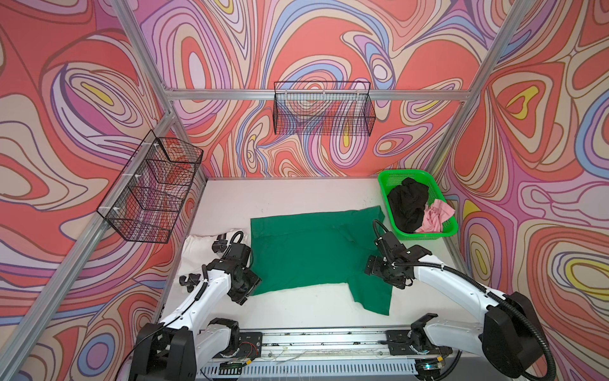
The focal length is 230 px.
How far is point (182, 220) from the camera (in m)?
1.068
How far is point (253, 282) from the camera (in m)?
0.761
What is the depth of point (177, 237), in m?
1.021
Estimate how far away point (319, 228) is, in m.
1.023
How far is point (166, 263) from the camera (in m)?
0.946
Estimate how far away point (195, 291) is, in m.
0.518
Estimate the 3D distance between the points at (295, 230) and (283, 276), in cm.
21.0
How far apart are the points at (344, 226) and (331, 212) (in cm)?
9.4
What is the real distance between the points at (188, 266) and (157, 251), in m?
0.136
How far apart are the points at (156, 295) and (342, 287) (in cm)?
69.9
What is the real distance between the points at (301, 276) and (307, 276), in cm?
2.5
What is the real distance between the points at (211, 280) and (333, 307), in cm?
46.0
